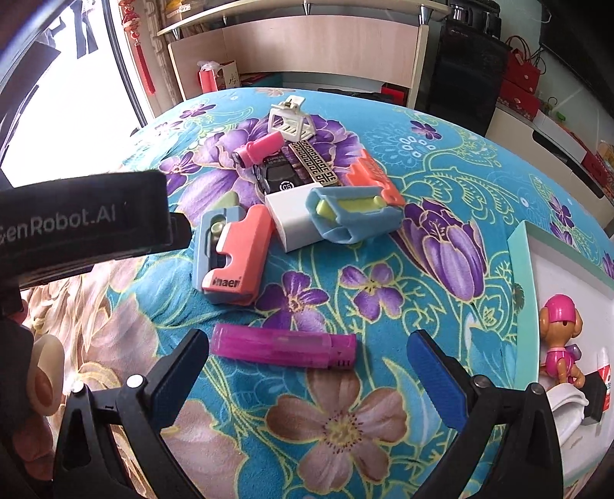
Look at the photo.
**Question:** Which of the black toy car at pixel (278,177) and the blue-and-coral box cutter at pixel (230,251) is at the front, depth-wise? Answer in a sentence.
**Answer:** When the black toy car at pixel (278,177) and the blue-and-coral box cutter at pixel (230,251) are compared by distance to the camera, the closer is the blue-and-coral box cutter.

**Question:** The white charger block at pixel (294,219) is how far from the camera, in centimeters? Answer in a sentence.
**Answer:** Looking through the camera, the white charger block at pixel (294,219) is about 14.7 centimeters away.

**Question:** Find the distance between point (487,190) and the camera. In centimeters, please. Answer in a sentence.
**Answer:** Relative to the camera, point (487,190) sits at a depth of 19.5 centimeters.

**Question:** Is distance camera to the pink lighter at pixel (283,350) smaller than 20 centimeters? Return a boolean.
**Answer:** True

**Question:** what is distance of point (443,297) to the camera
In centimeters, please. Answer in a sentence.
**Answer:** The z-distance from the camera to point (443,297) is 14.1 centimeters.

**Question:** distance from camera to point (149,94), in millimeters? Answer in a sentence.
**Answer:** Point (149,94) appears at a camera distance of 870 millimeters.

